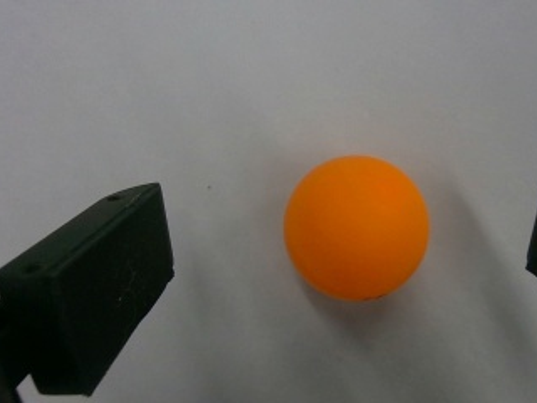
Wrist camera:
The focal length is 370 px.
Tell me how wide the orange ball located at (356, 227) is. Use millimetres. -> 38 mm.
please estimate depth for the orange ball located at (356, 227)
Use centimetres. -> 8.8 cm.
